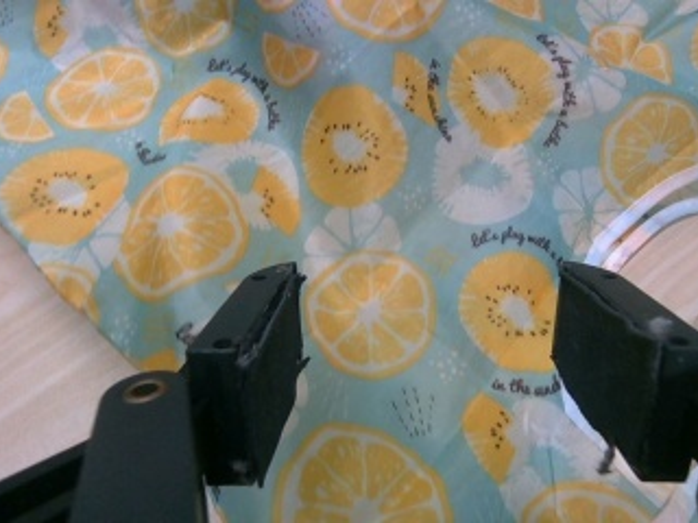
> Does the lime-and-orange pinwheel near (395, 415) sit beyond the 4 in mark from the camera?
I can't spot any lime-and-orange pinwheel.
